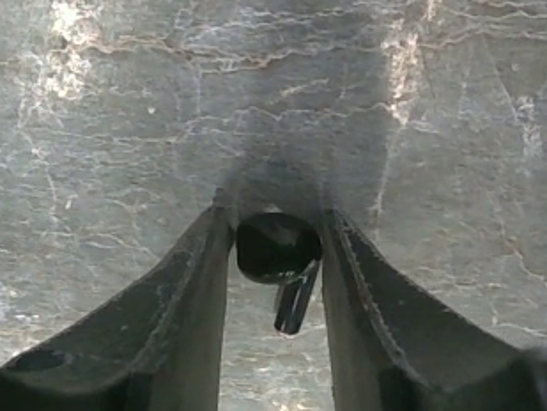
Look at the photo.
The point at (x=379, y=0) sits 132 millimeters from the camera.
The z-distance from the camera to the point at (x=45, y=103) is 143 millimeters.
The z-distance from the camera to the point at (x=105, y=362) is 76 millimeters.
